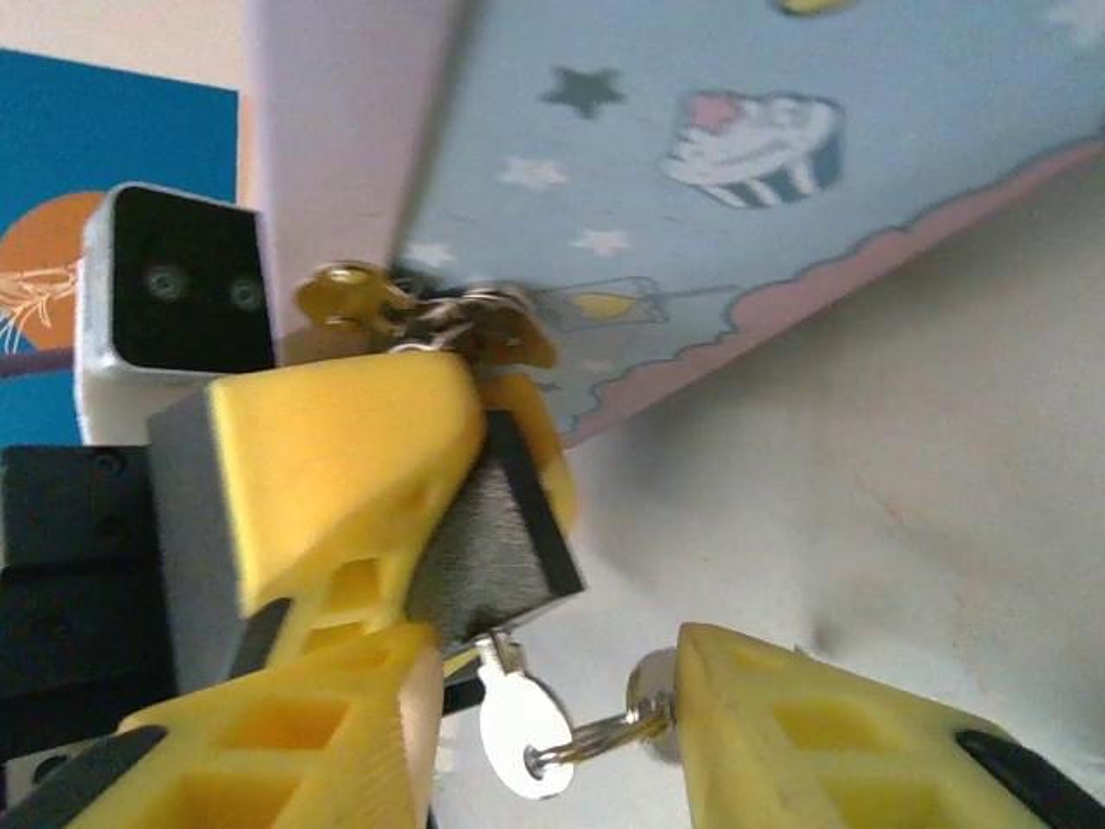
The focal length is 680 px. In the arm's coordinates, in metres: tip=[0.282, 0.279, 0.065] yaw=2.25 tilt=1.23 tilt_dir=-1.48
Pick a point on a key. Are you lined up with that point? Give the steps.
Key: pixel (524, 721)
Going straight down, the gripper lands at: (558, 657)
Offset right in the image ~ 0.000 m
Offset up in the image ~ -0.008 m
Image right, in the arm's axes = (cos(yaw), sin(yaw)) = (cos(2.25), sin(2.25)) = (-0.628, 0.778)
Image up, in the arm's axes = (-sin(yaw), cos(yaw)) = (-0.778, -0.628)
Move = offset right * image right + offset up * image up = 0.000 * (-0.628, 0.778) + (-0.008) * (-0.778, -0.628) = (0.006, 0.005) m
Target = tip + move = (0.282, 0.279) + (0.006, 0.005) = (0.288, 0.284) m
Distance to move = sqrt(0.006**2 + 0.005**2) = 0.008 m
Lined up (within 0.02 m)? 0.008 < 0.02, so yes
